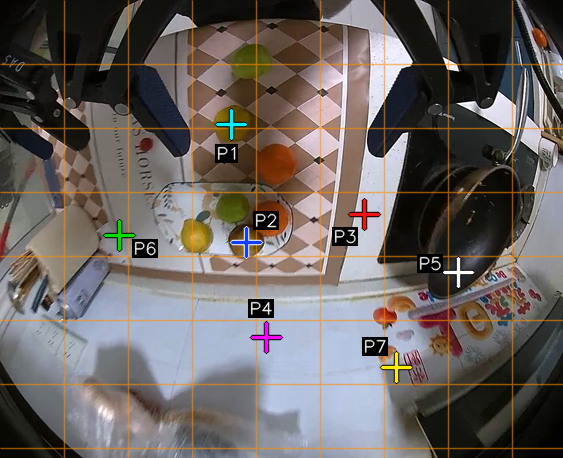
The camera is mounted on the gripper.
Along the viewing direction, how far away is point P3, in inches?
The camera is 16.7 inches from point P3.
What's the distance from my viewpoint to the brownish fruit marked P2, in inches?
15.0 inches.
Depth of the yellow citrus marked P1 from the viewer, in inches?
About 11.3 inches.
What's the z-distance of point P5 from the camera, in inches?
14.7 inches from the camera.
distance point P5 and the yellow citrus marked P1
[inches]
22.4 inches
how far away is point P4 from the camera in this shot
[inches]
Somewhere near 15.8 inches.
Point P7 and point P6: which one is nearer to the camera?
Point P7 sits closer.
